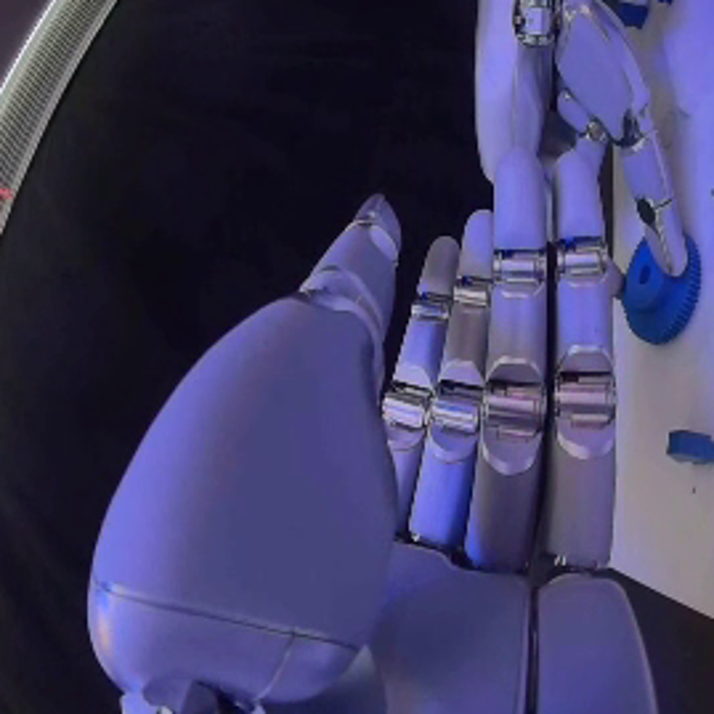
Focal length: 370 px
Question: Do you see a gear anywhere? Yes or no?
Answer: Yes

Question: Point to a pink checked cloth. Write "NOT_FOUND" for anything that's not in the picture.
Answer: NOT_FOUND

